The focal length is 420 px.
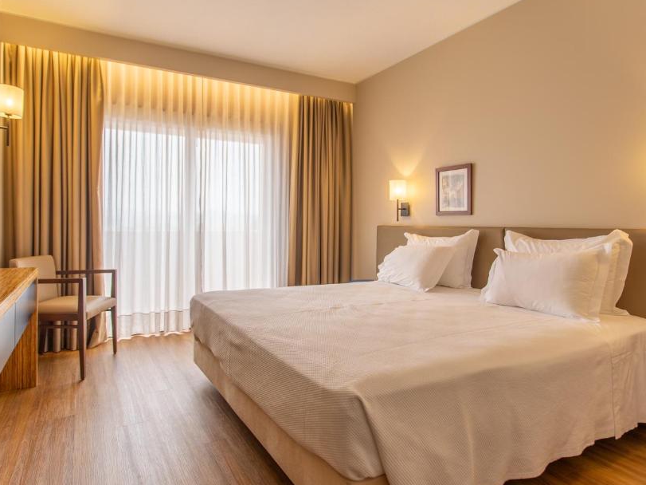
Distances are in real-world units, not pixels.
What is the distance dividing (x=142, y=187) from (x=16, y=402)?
2188 millimetres

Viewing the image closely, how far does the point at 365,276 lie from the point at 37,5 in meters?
4.03

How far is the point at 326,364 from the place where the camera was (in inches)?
63.2

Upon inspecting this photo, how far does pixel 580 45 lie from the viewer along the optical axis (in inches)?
112

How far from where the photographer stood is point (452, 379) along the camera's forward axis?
5.09ft

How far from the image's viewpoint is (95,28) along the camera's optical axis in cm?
377

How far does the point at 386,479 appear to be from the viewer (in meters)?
1.38

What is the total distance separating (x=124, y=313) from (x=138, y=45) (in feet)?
8.51

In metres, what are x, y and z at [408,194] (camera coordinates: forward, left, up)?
(4.39, -0.89, 0.51)

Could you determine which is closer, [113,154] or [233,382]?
[233,382]

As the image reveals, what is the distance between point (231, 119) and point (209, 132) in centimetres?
30

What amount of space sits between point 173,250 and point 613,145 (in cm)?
392

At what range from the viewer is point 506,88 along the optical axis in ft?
11.0

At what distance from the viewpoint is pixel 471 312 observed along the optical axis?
2.49 metres

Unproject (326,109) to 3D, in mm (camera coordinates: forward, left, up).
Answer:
(5148, -41, 1628)

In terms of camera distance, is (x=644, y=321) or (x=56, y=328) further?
(x=56, y=328)

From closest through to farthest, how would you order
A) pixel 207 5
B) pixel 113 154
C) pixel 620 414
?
pixel 620 414
pixel 207 5
pixel 113 154

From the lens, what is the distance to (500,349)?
1.79 metres

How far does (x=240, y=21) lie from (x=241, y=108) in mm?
1220

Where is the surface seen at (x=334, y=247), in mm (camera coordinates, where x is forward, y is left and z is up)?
(5269, -152, -64)

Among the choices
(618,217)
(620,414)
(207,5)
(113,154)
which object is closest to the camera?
(620,414)

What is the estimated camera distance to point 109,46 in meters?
3.89

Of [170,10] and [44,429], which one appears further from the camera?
[170,10]
